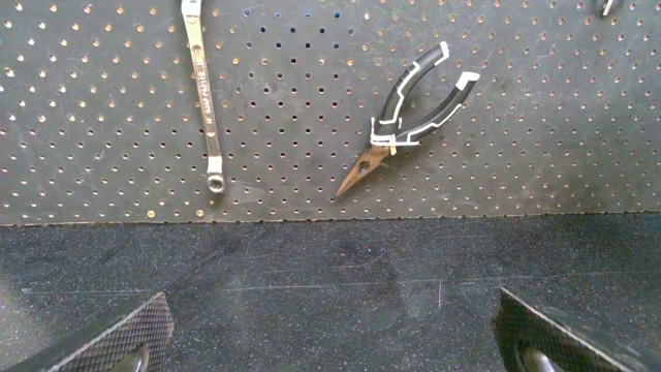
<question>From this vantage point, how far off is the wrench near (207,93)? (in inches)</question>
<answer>The depth is 11.7 inches.</answer>
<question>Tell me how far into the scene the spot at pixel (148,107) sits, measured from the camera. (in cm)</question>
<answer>Estimated at 31.2 centimetres.</answer>
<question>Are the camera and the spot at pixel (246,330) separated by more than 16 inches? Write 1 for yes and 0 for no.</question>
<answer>0</answer>
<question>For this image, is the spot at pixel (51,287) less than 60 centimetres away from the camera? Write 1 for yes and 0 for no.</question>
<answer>1</answer>
